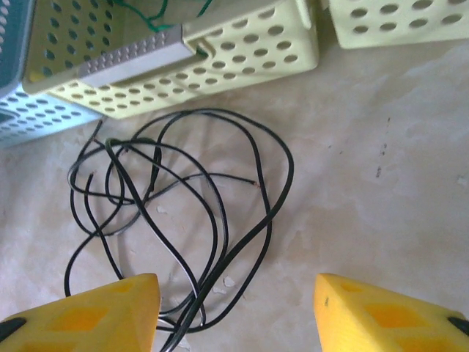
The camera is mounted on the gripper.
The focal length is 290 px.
Vertically in the image, from the blue basket located at x=30, y=117 to the pale yellow perforated plastic basket located at x=258, y=40: up or down? -> up
To get the blue basket located at x=30, y=117 over to the pale yellow perforated plastic basket located at x=258, y=40, would it have to move closer to the camera or farther from the camera? -> closer
right or left: gripper position relative to the pale yellow perforated plastic basket located at x=258, y=40 in the photo? -> left
If the robot picked up the pale yellow perforated plastic basket located at x=258, y=40, would it need to carry it left or right to reach the blue basket located at x=30, y=117? -> left
